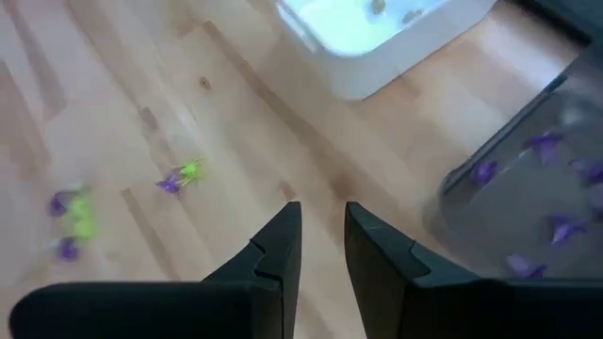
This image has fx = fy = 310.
> Determine whether the point at (67, 32) is positioned farther from the camera than the point at (527, 29). Write 1 for yes and 0 for no.
1
> What is the Euclidean distance between the point at (469, 172) and the point at (527, 29)?
Just about 6.0 in.
> Please estimate how far the point at (403, 37) lies from the point at (194, 157).
About 8.1 in.
> What's the camera depth reading for the point at (194, 157)?
I'd estimate 11.3 in.
> how far away is the point at (403, 37) from the camera in this shot
I'd estimate 8.5 in.
